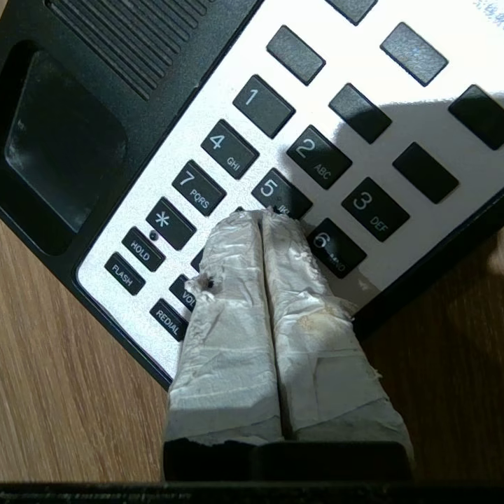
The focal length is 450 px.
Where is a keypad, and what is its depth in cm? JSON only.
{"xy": [316, 157], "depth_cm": 12.2}
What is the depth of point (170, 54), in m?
0.128
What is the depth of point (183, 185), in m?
0.139
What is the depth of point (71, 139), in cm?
15.5
